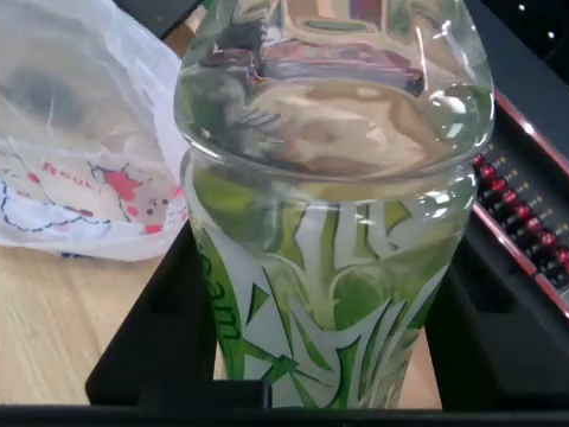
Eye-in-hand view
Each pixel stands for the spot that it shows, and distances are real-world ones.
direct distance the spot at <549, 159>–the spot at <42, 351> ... 237.8 cm.
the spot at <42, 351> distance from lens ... 28.4 cm.
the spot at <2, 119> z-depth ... 40.7 cm.
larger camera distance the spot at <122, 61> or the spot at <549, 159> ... The spot at <549, 159>.
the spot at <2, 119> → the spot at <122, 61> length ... 13.7 cm.
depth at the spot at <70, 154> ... 45.7 cm.
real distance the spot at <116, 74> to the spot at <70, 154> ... 10.9 cm.
